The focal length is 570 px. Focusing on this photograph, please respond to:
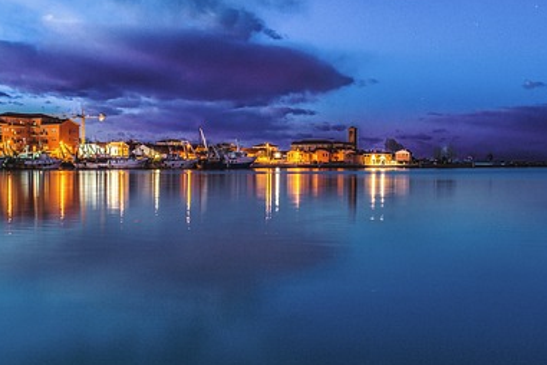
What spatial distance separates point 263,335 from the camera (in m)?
8.21

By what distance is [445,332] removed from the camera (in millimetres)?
8483

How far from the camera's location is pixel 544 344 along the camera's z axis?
8.04 meters

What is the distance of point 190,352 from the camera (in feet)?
24.3

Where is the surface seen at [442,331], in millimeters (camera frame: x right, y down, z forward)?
(2500, 2188, 8545)

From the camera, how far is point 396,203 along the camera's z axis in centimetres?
3545

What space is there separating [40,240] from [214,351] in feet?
38.1

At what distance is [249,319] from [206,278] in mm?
3294

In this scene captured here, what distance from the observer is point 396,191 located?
161 feet

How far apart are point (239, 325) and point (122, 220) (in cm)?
1599

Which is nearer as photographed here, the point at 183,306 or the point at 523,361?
the point at 523,361

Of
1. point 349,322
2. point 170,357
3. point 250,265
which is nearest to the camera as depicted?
point 170,357

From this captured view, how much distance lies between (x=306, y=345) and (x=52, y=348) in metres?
3.37

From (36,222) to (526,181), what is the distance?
69.3 m

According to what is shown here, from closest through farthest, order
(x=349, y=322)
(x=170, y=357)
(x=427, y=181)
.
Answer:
(x=170, y=357), (x=349, y=322), (x=427, y=181)

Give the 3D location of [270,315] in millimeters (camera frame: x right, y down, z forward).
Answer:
(-49, 2137, 9293)

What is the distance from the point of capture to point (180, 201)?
34448mm

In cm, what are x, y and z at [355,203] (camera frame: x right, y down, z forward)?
(496, 125, 3464)

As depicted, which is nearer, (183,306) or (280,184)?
(183,306)

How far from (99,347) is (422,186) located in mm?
56420

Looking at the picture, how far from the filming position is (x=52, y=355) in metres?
7.34

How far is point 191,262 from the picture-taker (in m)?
14.0

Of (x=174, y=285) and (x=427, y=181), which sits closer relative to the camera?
(x=174, y=285)
